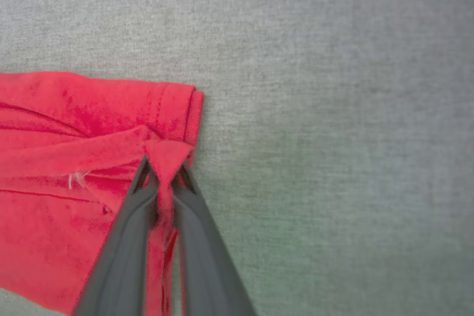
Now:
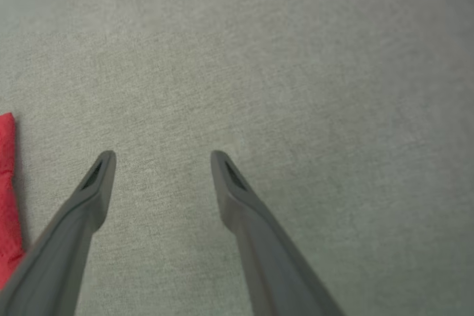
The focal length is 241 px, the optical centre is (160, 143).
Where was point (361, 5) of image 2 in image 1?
out of view
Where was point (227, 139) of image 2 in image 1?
[419, 160]
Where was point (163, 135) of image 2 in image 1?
[307, 120]
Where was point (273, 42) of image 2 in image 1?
out of view
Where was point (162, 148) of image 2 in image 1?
[300, 141]
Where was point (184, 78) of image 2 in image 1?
[371, 29]
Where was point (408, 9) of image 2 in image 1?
out of view
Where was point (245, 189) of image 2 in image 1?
on the gripper
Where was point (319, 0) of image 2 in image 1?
out of view
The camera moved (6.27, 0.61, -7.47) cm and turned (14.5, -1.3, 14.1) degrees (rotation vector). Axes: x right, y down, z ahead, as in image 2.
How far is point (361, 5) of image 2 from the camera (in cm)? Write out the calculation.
Match in image 1: out of view, so can't triangulate
Estimated depth ≈ 15.6 cm
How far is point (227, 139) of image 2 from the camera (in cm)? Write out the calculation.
Match in image 1: (419, 160)
Lens distortion: too large to triangulate
Estimated depth ≈ 16.3 cm
